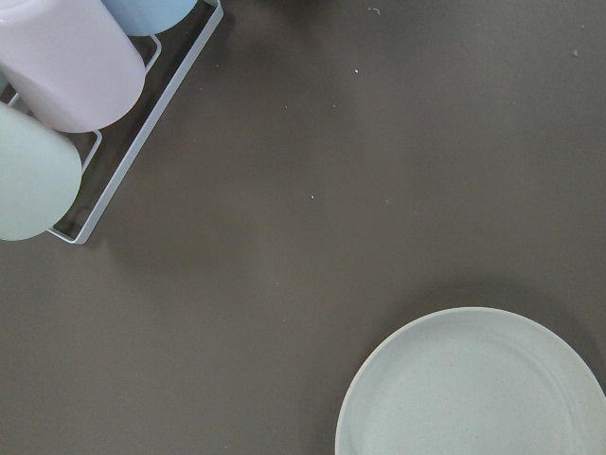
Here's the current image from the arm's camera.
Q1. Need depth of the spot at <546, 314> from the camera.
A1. around 34.4 cm

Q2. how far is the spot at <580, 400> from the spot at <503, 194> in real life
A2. around 16.4 cm

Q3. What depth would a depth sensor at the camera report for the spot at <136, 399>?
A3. around 34.4 cm

